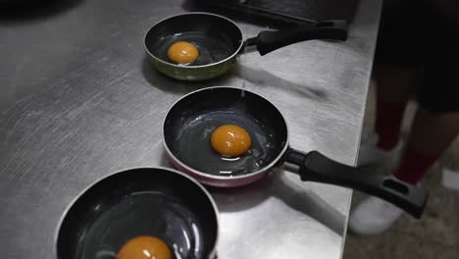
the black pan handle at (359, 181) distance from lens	55 cm
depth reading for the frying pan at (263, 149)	62 cm
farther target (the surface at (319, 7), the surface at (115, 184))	the surface at (319, 7)
